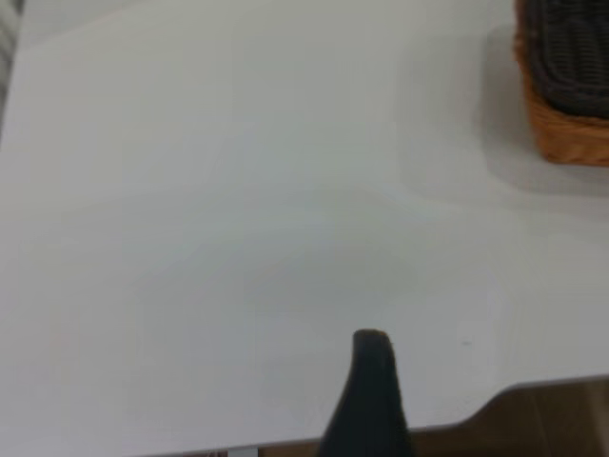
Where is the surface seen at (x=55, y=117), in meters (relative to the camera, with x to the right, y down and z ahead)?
(-0.263, -0.122, 0.608)

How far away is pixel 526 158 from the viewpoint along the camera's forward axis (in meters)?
0.553

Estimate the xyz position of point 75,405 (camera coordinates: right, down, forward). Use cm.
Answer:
(-18.9, 13.6, 47.3)

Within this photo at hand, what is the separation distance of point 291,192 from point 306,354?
157mm

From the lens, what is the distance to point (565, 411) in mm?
1295

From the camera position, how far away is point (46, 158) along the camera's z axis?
1.918 ft

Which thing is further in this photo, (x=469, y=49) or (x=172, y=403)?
(x=469, y=49)

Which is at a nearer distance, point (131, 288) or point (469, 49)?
point (131, 288)

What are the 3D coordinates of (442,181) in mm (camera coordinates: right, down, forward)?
(123, -51, 547)

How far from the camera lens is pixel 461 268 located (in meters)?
0.506

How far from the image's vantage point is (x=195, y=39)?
646mm

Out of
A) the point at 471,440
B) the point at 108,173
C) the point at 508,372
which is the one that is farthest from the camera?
the point at 471,440

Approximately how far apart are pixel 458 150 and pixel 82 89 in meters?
0.395

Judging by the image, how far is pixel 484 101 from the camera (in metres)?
0.586

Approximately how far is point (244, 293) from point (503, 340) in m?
0.219

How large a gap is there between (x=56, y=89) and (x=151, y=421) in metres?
0.372

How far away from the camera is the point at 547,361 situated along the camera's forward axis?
466mm

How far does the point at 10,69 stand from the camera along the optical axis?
65.0 centimetres

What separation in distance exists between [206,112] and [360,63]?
169 mm

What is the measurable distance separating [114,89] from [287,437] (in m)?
0.400

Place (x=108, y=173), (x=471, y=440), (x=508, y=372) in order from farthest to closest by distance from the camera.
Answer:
1. (x=471, y=440)
2. (x=108, y=173)
3. (x=508, y=372)

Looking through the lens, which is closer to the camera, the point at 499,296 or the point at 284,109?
the point at 499,296

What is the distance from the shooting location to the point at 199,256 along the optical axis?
526 mm
